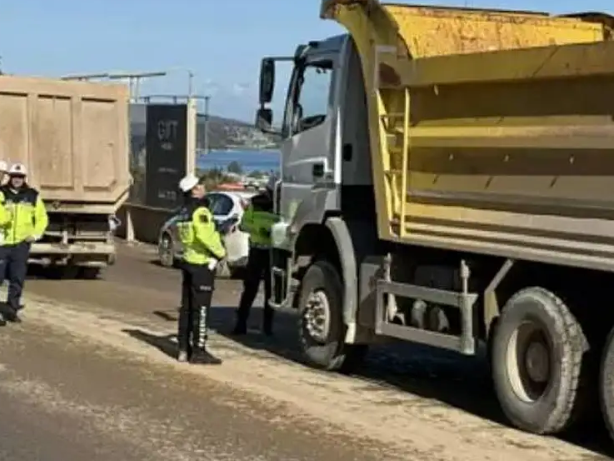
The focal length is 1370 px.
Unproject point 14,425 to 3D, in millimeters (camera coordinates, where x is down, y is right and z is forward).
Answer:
(1255, -1882, 8784)

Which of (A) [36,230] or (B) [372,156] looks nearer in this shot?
(B) [372,156]

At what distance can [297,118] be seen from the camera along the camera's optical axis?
12.3 metres

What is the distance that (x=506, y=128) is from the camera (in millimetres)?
9313

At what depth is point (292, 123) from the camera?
12.3 meters

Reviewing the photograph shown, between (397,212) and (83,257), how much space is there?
394 inches

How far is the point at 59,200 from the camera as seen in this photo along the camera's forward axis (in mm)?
19644

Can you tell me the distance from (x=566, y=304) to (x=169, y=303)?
868 cm

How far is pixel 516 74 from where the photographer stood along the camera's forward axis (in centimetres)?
909

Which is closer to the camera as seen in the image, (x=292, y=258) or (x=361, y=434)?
(x=361, y=434)

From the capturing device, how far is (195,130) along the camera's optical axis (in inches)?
1079

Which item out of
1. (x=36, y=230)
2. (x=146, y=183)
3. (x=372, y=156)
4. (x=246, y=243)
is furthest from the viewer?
(x=146, y=183)

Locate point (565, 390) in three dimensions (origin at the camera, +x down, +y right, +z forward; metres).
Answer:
(1.02, 1.64, 8.72)

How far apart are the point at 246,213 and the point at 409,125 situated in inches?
145

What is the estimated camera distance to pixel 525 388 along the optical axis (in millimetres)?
9240

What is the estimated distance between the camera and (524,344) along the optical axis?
9.23m

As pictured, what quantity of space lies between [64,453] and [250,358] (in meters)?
4.38

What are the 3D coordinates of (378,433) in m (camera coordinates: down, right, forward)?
(1.31, 0.46, 8.87)

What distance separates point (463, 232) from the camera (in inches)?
389

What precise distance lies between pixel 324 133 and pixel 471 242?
2342 millimetres

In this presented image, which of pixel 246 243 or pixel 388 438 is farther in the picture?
pixel 246 243

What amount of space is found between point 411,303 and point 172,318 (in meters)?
5.28

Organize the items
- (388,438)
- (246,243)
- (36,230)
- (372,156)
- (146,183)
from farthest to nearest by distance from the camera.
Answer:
(146,183)
(246,243)
(36,230)
(372,156)
(388,438)
